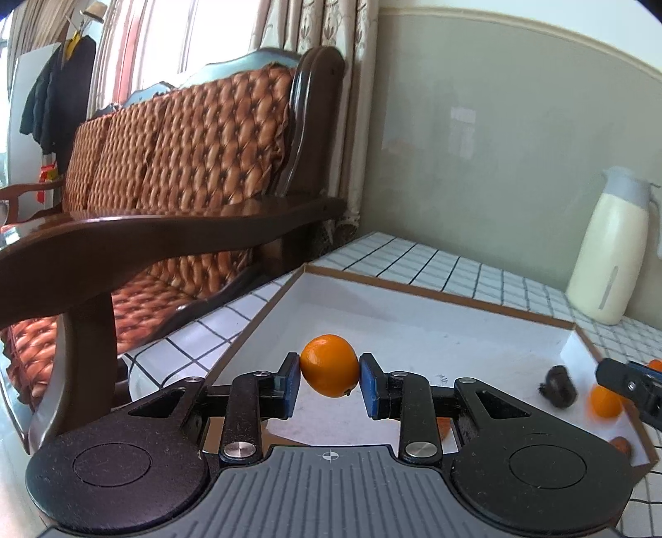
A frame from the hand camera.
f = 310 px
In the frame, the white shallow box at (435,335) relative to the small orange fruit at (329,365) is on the right.
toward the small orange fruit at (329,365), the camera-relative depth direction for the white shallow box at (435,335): closer
